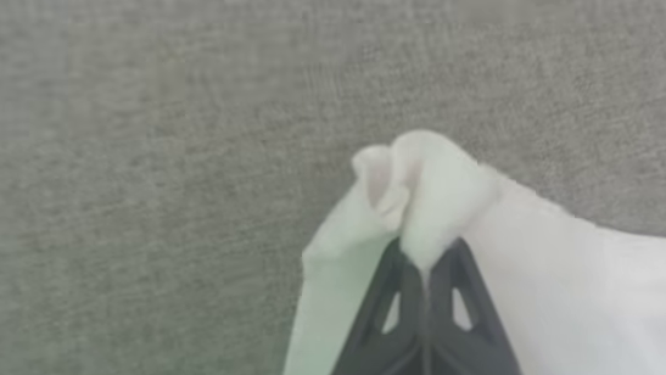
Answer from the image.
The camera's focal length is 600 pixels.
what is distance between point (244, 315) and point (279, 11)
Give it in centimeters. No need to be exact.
7
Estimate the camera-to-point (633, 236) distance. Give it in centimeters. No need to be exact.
14
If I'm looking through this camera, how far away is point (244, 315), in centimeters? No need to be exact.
14
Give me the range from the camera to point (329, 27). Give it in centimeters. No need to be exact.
15
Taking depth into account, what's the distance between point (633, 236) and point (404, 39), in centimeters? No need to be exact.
8
